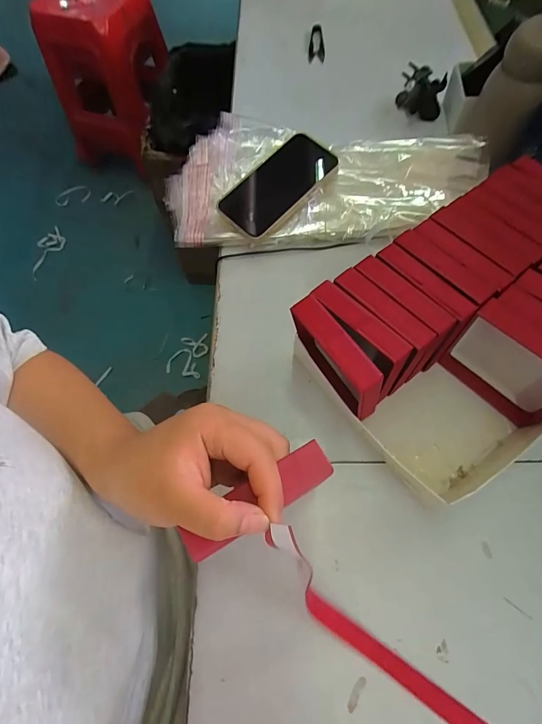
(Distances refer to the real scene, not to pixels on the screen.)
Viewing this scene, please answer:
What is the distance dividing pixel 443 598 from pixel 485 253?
281mm

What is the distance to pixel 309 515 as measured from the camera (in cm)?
31.5

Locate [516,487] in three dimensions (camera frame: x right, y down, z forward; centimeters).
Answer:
(21.1, 10.8, 31.8)

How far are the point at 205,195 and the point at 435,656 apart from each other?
50.2 centimetres

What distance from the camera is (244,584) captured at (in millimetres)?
290

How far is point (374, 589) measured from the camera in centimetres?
29.2

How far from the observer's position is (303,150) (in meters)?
0.49

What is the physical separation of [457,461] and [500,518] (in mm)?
55

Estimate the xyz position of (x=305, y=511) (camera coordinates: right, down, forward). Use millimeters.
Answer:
(29, 128, 316)

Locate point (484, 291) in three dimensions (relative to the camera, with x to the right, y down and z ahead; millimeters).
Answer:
(169, -56, 293)

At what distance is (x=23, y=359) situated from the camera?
30.8cm

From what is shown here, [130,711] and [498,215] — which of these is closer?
[130,711]

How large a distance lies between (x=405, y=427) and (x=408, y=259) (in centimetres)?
15.0

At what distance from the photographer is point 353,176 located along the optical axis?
1.501ft

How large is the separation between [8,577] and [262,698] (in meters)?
0.20

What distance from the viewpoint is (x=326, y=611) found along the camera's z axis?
27.9cm

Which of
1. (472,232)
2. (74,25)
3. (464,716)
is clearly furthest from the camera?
(74,25)

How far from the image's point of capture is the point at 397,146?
0.46m

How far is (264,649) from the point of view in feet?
0.91

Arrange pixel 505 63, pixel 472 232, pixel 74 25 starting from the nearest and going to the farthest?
1. pixel 472 232
2. pixel 505 63
3. pixel 74 25

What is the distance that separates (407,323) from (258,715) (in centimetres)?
30.3

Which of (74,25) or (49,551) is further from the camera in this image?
(74,25)

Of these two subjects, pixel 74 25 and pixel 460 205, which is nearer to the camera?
pixel 460 205
